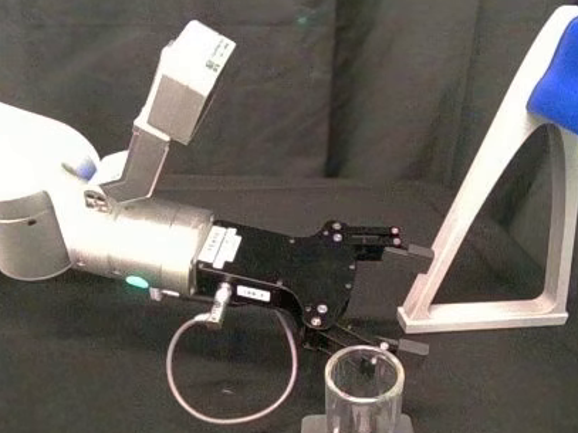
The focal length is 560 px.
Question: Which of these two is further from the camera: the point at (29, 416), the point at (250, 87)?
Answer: the point at (250, 87)

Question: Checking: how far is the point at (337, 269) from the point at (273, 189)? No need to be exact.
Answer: approx. 419 millimetres

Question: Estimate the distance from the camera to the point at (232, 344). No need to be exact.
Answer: approx. 460 millimetres

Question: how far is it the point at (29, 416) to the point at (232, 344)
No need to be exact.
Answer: approx. 156 millimetres

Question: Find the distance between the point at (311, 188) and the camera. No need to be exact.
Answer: approx. 781 millimetres

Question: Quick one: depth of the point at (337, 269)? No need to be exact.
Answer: approx. 358 millimetres

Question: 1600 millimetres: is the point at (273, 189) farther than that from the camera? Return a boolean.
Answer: false

